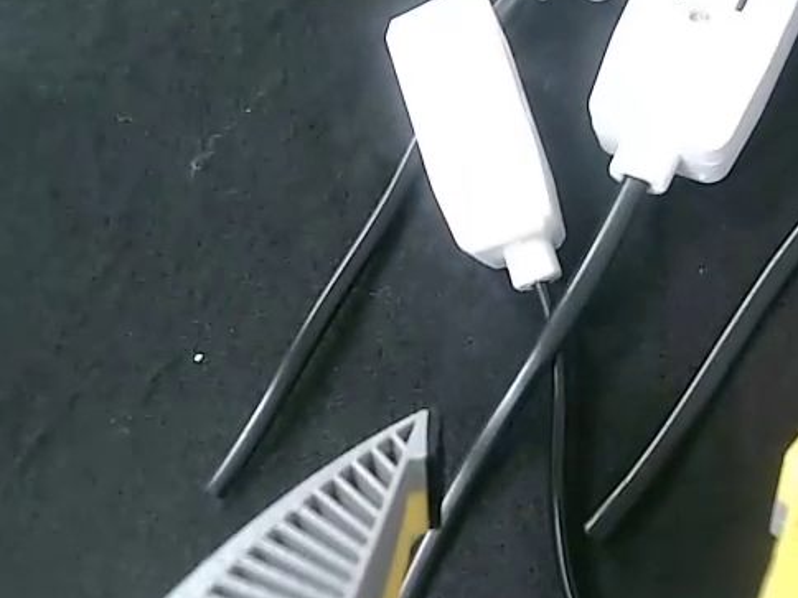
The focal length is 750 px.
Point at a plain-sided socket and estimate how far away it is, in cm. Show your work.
Location: (474, 134)
Endpoints: (423, 160), (534, 124)
Apparent size = sqrt((534 - 423)**2 + (160 - 124)**2) = 117 px
Actual size ~ 2.2 cm
Depth = focal length * actual size / apparent size = 750 * 2.2 / 117 = 14.1 cm
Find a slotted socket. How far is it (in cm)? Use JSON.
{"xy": [713, 45], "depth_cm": 13.9}
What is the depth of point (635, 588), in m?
0.14
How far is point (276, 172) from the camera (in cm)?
18.7
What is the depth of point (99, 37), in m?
0.22
